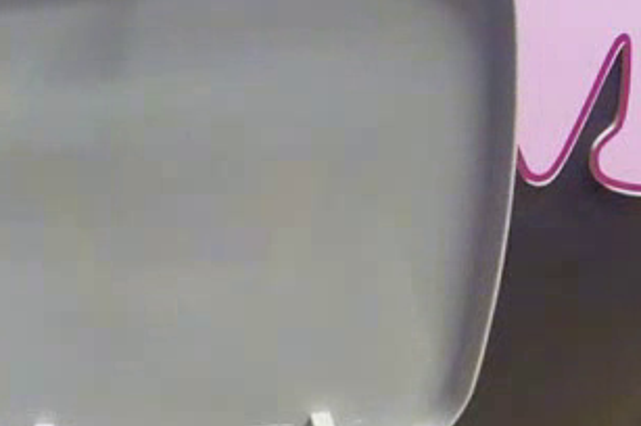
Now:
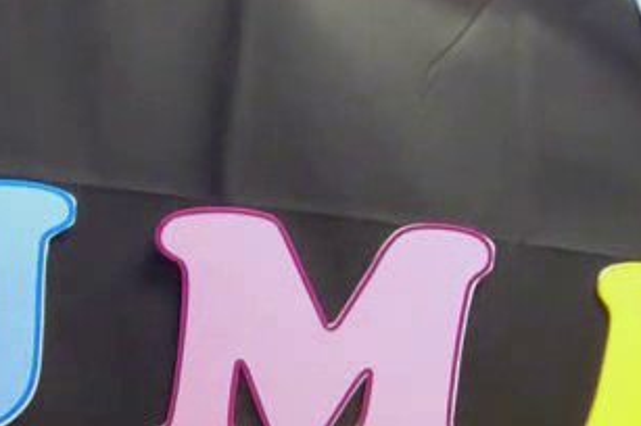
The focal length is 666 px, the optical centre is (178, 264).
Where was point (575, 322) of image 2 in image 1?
out of view
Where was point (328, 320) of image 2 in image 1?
out of view
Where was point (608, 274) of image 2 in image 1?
out of view
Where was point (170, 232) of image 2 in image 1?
out of view
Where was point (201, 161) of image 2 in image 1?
out of view
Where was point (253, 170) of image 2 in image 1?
out of view
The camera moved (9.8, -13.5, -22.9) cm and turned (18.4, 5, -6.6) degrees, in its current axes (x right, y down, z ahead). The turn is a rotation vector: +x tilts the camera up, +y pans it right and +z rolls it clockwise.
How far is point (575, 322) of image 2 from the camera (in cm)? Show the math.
Match in image 1: out of view, so can't triangulate
Depth: about 68.2 cm
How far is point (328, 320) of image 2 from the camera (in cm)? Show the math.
Match in image 1: out of view, so can't triangulate
Depth: about 67.2 cm
